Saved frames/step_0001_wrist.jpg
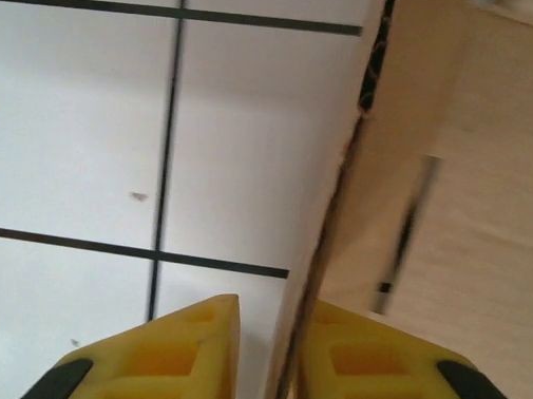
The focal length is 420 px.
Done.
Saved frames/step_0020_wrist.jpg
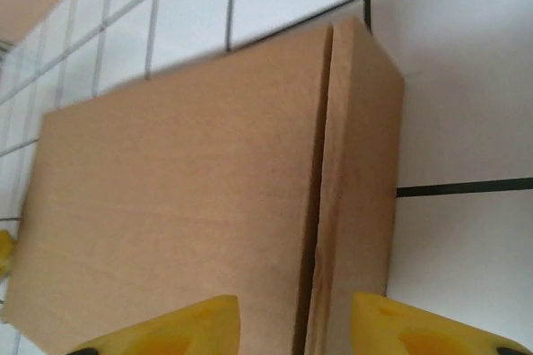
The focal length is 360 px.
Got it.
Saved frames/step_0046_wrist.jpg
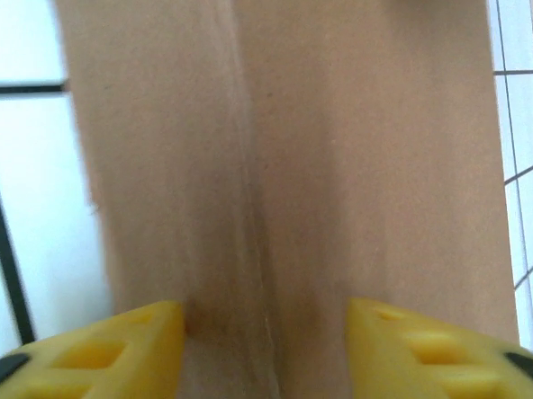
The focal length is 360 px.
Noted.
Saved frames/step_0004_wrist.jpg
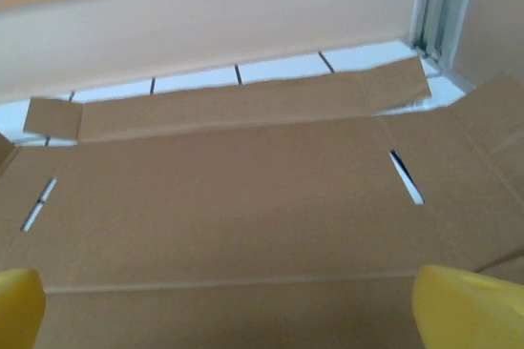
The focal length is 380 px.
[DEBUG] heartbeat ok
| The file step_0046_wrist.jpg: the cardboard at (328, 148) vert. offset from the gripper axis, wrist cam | Up 3.5cm. |
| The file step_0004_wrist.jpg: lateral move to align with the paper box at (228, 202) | Right 0.5cm. |
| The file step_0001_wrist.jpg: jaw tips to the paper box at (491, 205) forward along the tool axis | 6.9cm. |
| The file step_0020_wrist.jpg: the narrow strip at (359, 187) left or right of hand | Right. |
